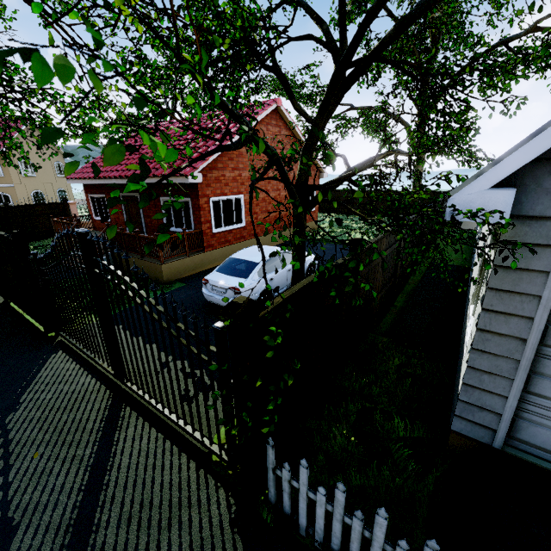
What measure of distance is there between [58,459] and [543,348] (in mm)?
6287

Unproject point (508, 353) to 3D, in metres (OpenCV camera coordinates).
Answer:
(2.52, 0.84, 2.98)

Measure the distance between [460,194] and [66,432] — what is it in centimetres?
623

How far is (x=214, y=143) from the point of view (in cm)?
1107

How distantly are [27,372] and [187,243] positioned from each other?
606 centimetres

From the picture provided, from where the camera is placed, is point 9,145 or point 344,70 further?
point 9,145

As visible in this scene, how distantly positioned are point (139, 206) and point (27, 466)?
5.00 metres

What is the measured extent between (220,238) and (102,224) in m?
8.64

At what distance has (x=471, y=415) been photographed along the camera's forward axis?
340 centimetres

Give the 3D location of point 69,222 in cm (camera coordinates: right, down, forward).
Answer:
(-1016, -261, 1357)

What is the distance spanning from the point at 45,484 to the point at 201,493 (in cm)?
208

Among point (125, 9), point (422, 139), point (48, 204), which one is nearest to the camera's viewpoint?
point (125, 9)

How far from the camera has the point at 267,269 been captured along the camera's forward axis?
882 cm

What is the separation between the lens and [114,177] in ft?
41.2

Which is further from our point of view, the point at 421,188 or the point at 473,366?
the point at 473,366

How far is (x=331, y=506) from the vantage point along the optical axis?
264 cm

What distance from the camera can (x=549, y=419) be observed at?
3.05 m

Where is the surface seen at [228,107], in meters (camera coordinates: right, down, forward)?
(-0.34, -1.23, 2.01)

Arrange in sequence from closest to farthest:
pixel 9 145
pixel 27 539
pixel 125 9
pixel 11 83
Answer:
pixel 125 9
pixel 27 539
pixel 11 83
pixel 9 145

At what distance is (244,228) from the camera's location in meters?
13.0

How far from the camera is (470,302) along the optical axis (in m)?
5.20

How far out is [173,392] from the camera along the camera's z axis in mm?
4090

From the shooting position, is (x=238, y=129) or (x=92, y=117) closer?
(x=92, y=117)
